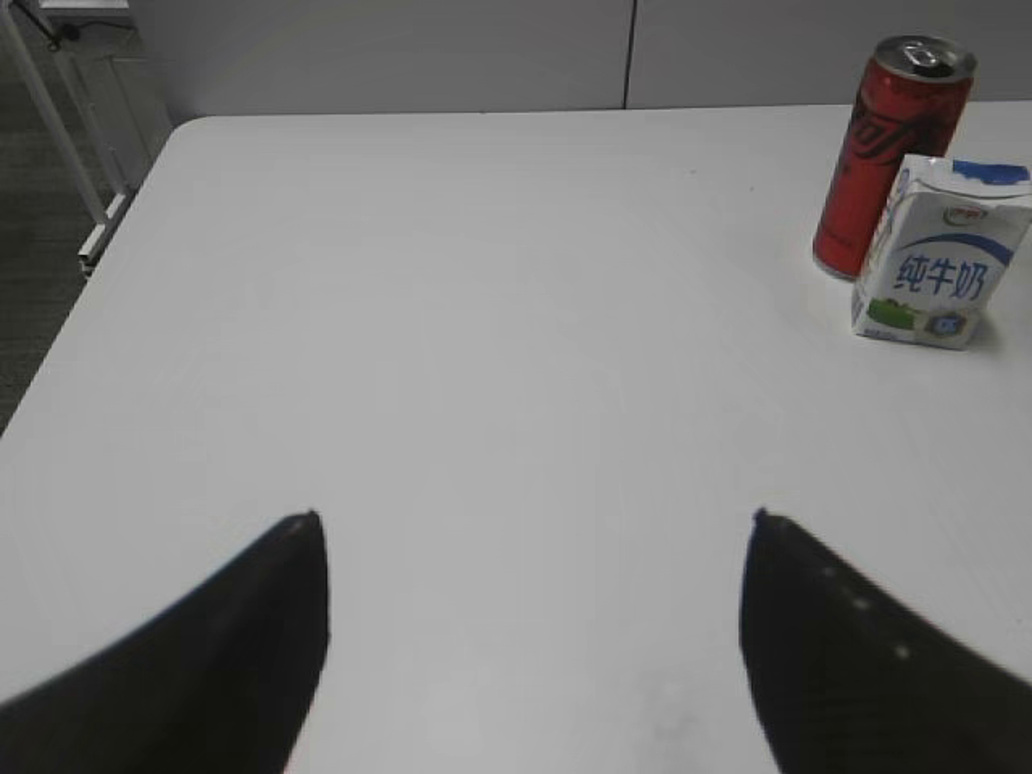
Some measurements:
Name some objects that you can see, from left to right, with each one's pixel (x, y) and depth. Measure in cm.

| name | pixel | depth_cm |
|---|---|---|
| red soda can | [911, 95] | 42.9 |
| white milk carton | [948, 229] | 42.6 |

